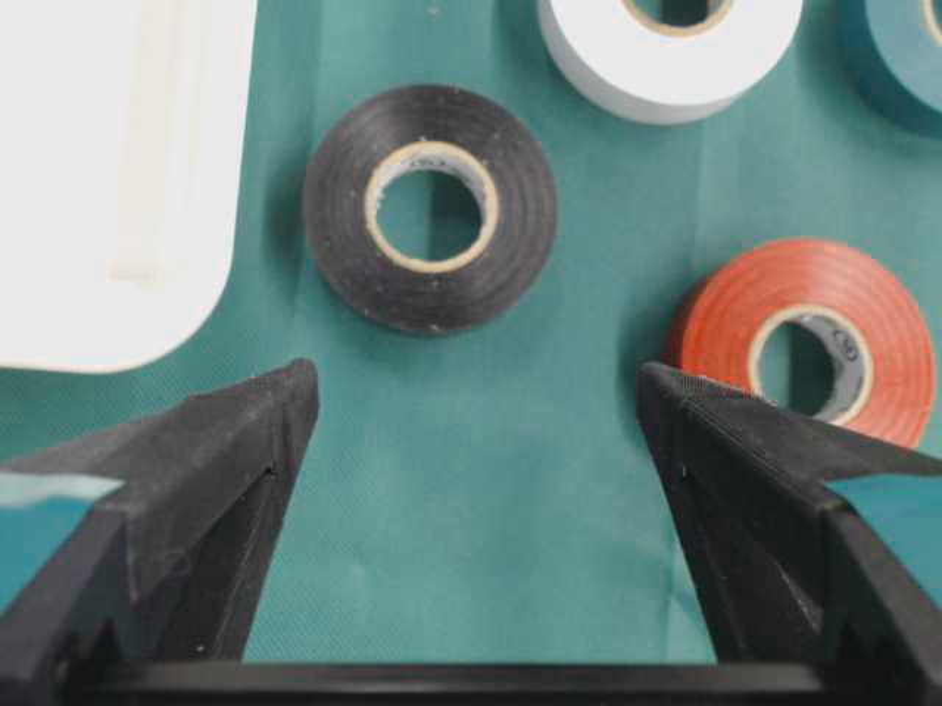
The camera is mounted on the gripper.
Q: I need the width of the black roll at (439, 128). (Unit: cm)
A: 6.9 centimetres
